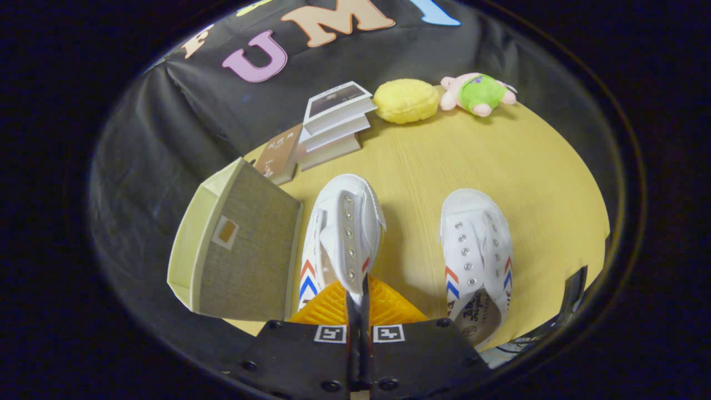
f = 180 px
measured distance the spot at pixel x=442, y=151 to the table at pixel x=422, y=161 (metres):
0.049
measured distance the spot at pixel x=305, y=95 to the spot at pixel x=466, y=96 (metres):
0.639
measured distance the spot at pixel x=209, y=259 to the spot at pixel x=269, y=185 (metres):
0.181
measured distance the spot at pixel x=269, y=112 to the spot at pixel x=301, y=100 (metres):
0.175
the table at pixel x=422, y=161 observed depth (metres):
0.312
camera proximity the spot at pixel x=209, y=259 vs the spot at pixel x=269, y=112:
spot at pixel x=209, y=259
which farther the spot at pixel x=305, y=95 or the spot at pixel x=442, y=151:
spot at pixel x=305, y=95
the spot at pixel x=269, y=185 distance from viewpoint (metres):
0.291
